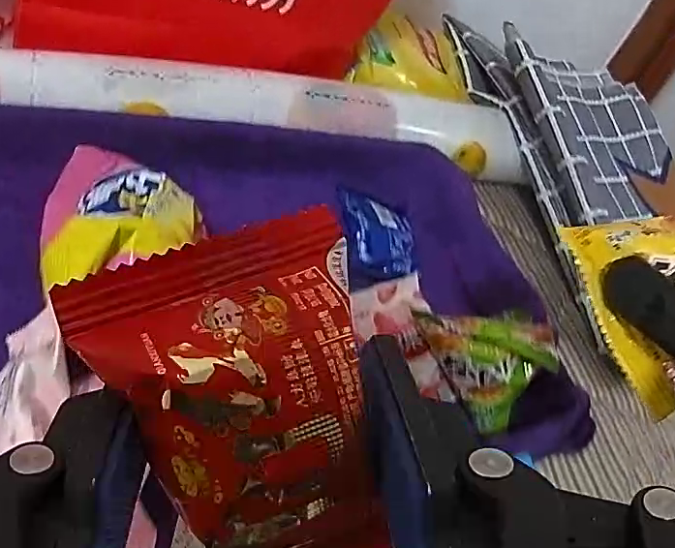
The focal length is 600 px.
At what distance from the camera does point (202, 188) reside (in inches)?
12.38

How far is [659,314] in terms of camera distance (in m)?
0.164

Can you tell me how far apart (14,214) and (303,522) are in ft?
0.704

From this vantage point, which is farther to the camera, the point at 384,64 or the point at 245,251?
the point at 384,64

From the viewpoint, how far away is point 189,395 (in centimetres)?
9.5

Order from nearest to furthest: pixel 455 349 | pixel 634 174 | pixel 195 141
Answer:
pixel 455 349
pixel 195 141
pixel 634 174

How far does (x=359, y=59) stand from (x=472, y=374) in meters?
0.249

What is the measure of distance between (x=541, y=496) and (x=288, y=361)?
1.87 inches

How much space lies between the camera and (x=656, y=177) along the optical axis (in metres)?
0.558

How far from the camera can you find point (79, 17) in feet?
0.968

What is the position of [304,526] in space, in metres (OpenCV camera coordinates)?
(-0.005, 0.049, 0.108)

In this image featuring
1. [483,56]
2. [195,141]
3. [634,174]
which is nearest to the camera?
[195,141]

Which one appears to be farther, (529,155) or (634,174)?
(634,174)

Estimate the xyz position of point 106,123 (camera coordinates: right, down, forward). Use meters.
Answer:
(-0.115, -0.074, 0.274)

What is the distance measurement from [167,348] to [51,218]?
5.83 inches

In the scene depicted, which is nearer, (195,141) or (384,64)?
(195,141)

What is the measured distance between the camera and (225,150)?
1.041 ft

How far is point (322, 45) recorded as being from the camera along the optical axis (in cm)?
36.7

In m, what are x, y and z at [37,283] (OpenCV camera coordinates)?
(-0.131, 0.007, 0.238)

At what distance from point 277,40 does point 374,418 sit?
1.001 ft

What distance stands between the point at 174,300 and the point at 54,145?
0.681ft

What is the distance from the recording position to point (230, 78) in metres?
0.317

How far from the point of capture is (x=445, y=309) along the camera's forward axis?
0.349 metres
